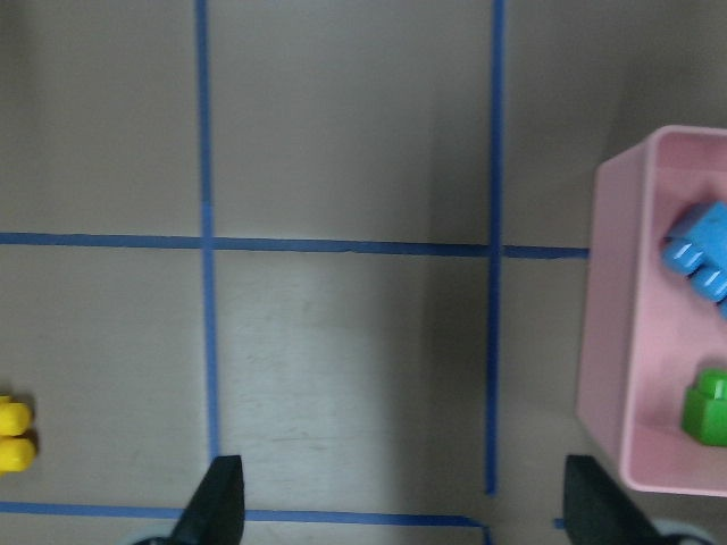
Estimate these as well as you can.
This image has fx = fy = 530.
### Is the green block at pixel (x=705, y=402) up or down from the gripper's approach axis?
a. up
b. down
b.

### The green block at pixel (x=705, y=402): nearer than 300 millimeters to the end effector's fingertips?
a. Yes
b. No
b.

